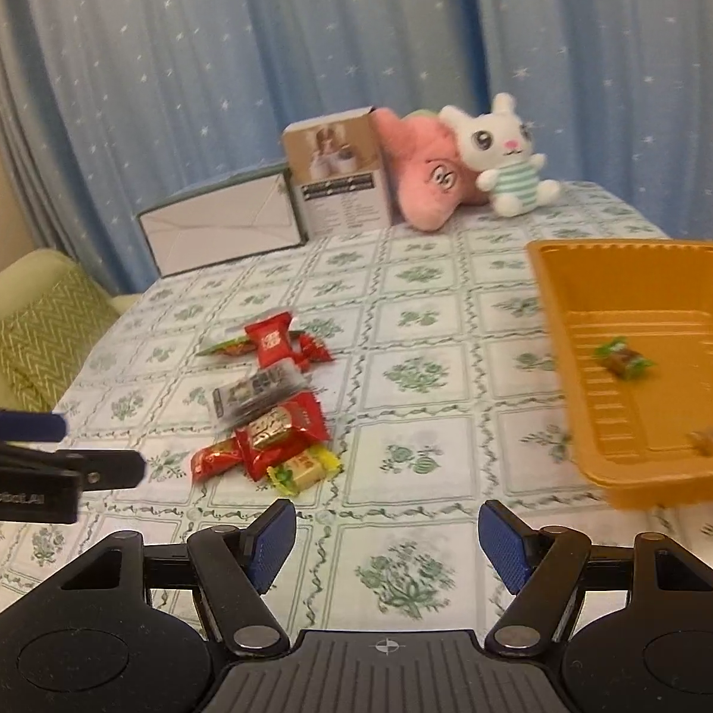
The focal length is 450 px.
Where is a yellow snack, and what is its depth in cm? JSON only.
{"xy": [316, 464], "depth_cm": 28.6}
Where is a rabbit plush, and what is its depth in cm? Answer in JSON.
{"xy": [494, 144], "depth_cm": 51.8}
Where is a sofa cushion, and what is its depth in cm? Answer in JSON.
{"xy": [41, 343], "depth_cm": 96.7}
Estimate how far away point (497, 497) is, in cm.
25.2
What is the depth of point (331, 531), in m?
0.26
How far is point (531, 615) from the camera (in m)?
0.06
